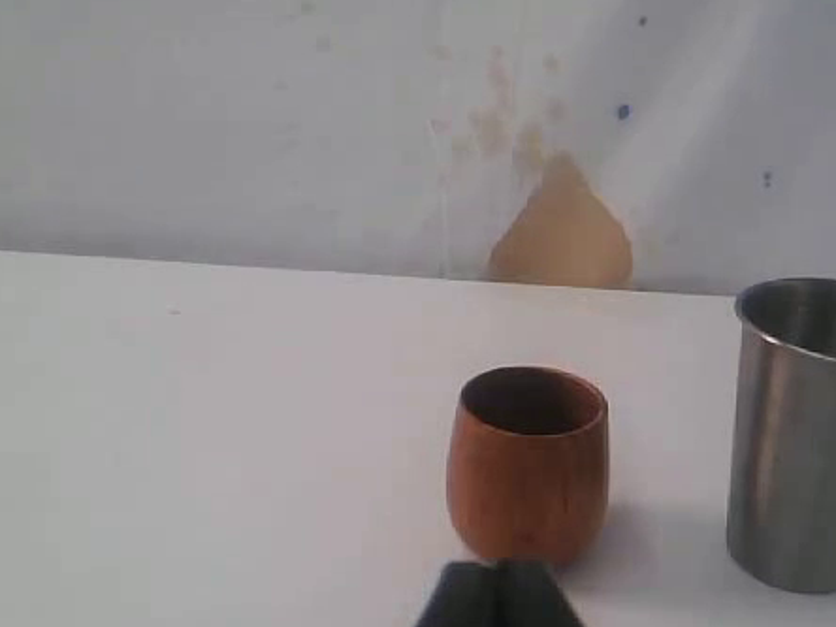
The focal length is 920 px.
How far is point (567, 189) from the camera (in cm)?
68.3
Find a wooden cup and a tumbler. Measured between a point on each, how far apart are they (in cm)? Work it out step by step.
Wooden cup: at (530, 466), depth: about 37.5 cm
Tumbler: at (831, 432), depth: about 35.3 cm
Offset across the image: about 11.4 cm
Depth offset = 37.5 - 35.3 = 2.2 cm
Total distance = sqrt(offset across the image^2 + depth offset^2) = sqrt(11.4^2 + 2.2^2) = 11.6 cm
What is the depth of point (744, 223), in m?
0.69
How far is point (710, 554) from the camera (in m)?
0.42
